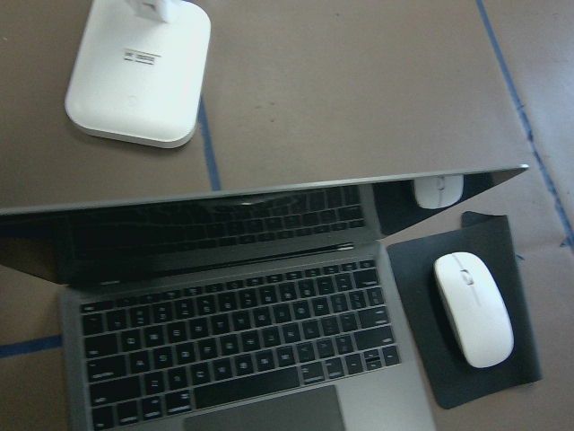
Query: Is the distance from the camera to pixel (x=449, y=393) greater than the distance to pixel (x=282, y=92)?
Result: nope
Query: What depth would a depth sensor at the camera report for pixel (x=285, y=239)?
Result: 31.3 cm
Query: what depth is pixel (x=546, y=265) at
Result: 47.1 cm
